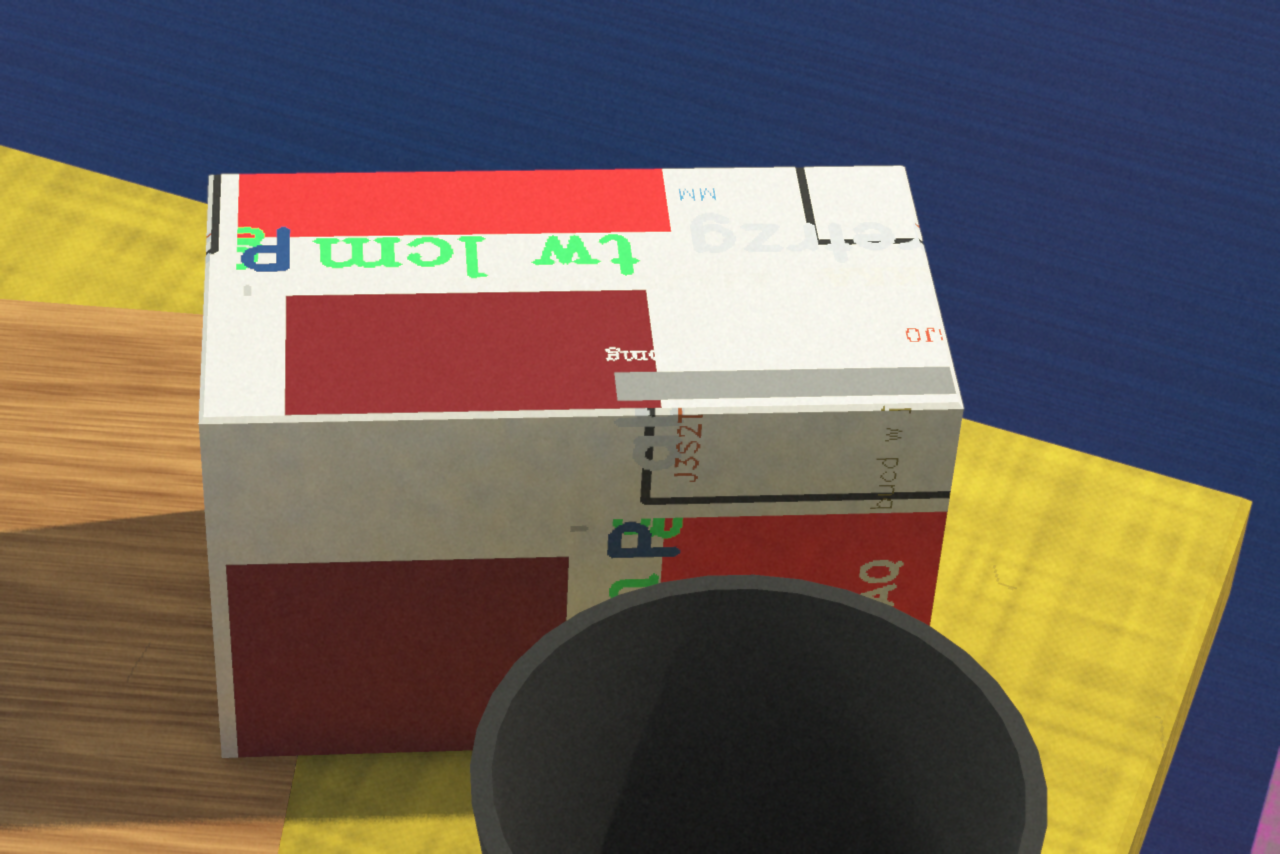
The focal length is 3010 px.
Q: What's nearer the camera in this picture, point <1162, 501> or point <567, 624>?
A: Going with point <567, 624>.
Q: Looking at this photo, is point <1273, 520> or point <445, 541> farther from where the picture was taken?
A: Point <1273, 520> lies farther out.
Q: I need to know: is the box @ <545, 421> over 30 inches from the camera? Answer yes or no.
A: No
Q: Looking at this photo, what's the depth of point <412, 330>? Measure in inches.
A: Around 19.4 inches.
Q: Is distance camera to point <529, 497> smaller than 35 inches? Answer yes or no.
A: Yes
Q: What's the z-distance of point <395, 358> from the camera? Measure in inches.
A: 19.2 inches or so.
